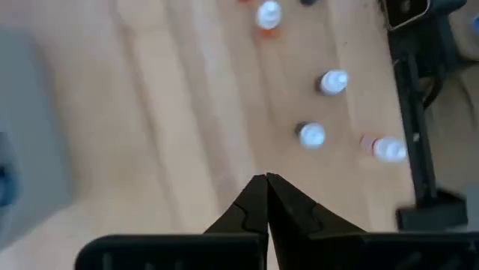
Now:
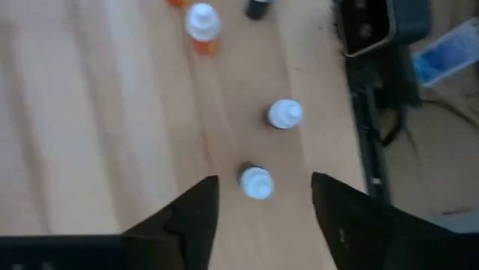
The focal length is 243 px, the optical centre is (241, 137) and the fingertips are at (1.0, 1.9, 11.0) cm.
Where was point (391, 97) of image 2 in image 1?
[430, 62]
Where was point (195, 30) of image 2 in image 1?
[264, 21]
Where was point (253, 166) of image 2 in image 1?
[309, 122]
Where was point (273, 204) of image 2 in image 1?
[325, 151]
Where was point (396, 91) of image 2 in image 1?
[434, 56]
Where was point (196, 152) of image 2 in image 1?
[263, 116]
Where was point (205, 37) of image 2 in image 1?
[271, 25]
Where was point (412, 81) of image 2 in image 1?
[450, 46]
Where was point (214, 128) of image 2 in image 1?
[276, 96]
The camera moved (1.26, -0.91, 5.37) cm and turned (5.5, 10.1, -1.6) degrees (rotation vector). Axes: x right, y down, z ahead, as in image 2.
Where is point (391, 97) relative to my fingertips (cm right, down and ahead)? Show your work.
Match in image 1: (430, 62)
Lens distortion: small, but the shift is too small to rely on once the turn is undone
Depth by eye ≈ 16.4 cm
Right of the camera = (x − centre x) × depth / focal length = (391 − 241) × 16.4 / 243 = 10.1 cm
Down from the camera = (y − centre y) × depth / focal length = (97 − 137) × 16.4 / 243 = -2.7 cm
Offset = (right, down, depth) − fingertips = (10.1, -2.7, 16.4) − (1.0, 1.9, 11.0) = (9.1, -4.6, 5.4) cm
Between the fingers? no
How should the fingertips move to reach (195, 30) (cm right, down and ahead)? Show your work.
Match in image 1: (264, 21)
Lens distortion: small
With the camera's turn undone = (264, 21) rotated by (-5.5, -10.1, 1.6) degrees = (224, 49)
Parallax in x = 224 − 195 = 29 px
Pixels from centre = 224 − 241 = -17 px
Depth = (focal length × move right − pixels from centre × move ahead) / parallax = (243 × 1.26 − (-17) × 5.37) / 29 = (306.18 − (-91.29)) / 29 = 397.47 / 29 = 13.7 cm
Right of the camera = (x − centre x) × depth / focal length = (195 − 241) × 13.7 / 243 = -2.6 cm
Down from the camera = (y − centre y) × depth / focal length = (30 − 137) × 13.7 / 243 = -6.0 cm
Offset = (right, down, depth) − fingertips = (-2.6, -6.0, 13.7) − (1.0, 1.9, 11.0) = (-3.6, -7.9, 2.7) cm
Between the fingers? no
